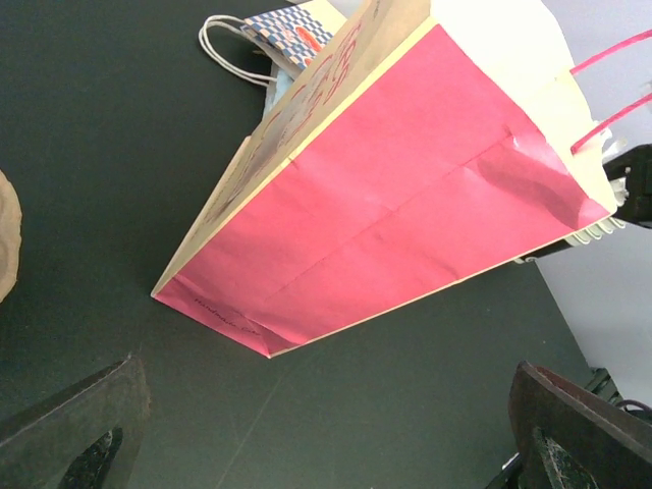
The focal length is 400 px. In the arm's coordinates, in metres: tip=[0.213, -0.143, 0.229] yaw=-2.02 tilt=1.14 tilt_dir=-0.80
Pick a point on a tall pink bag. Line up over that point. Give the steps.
Tall pink bag: at (413, 165)
Where the gripper would land: (118, 457)
Gap right in the image ≈ 0.037 m
Gap up in the image ≈ 0.090 m
Image right, in the arm's axes = (cos(yaw), sin(yaw)) = (cos(-2.02), sin(-2.02)) = (-0.434, -0.901)
Image up, in the arm's axes = (-sin(yaw), cos(yaw)) = (0.901, -0.434)
Move = gap right × image right + gap up × image up = 0.037 × (-0.434, -0.901) + 0.090 × (0.901, -0.434) = (0.065, -0.072) m
New position = tip + move = (0.213, -0.143) + (0.065, -0.072) = (0.278, -0.215) m
Length of the move = √(0.065² + (-0.072)²) = 0.097 m
Lined up before moving (within 0.02 m)? 0.097 ≥ 0.02, so no
